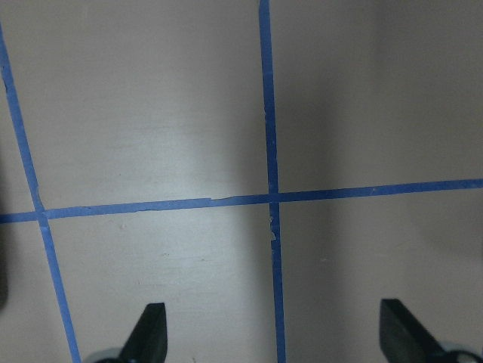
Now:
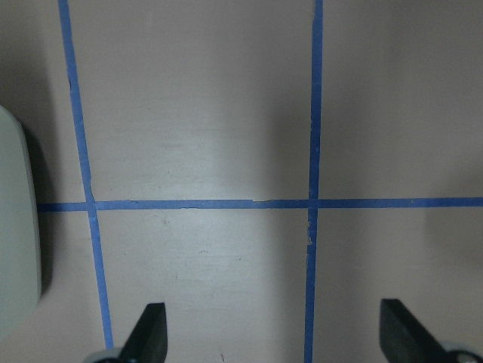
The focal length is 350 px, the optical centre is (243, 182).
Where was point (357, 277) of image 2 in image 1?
[324, 270]
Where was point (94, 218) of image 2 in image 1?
[46, 228]
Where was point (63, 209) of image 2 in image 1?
[11, 220]
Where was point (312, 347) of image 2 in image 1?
[284, 344]
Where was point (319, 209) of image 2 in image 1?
[281, 203]
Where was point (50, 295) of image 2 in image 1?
[7, 310]
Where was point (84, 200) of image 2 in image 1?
[33, 210]
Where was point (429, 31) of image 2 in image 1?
[379, 12]
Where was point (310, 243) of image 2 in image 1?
[274, 238]
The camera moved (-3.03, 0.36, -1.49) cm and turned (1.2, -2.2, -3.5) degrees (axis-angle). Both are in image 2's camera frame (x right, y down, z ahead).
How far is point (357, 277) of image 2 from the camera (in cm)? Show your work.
Match in image 1: (324, 270)
Lens distortion: small
Corrected for the turn = (324, 270) rotated by (-1.2, 2.2, 3.5) degrees = (333, 284)
Shift in x = 333 - 357 = -24 px
Pixels from centre = 333 - 243 = 90 px
Depth = (focal length × move right - pixels from centre × move ahead) / shift = (350 × (-3.03) - 90 × (-1.49)) / (-24) = (-1060.5 - (-134.1)) / (-24) = -926.4 / (-24) = 38.6 cm
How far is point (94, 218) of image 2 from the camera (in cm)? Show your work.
Match in image 1: (46, 228)
Lens distortion: small
Corrected for the turn = (46, 228) rotated by (-1.2, 2.2, 3.5) degrees = (60, 223)
Shift in x = 60 - 94 = -34 px
Pixels from centre = 60 - 243 = -183 px
Depth = (focal length × move right - pixels from centre × move ahead) / shift = (350 × (-3.03) - (-183) × (-1.49)) / (-34) = (-1060.5 - 272.67) / (-34) = -1333.17 / (-34) = 39.2 cm
